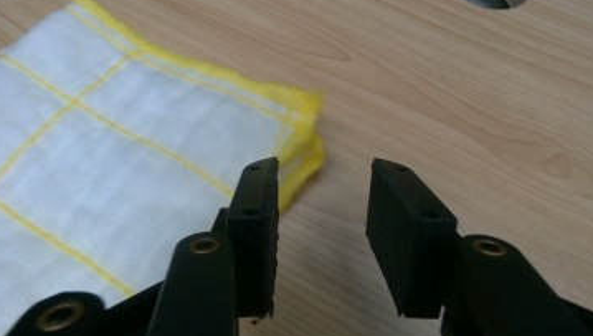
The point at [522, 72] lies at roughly 18.5 cm from the camera.
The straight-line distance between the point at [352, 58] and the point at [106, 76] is 11.4 cm.
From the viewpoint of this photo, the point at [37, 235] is 12.0 cm away.
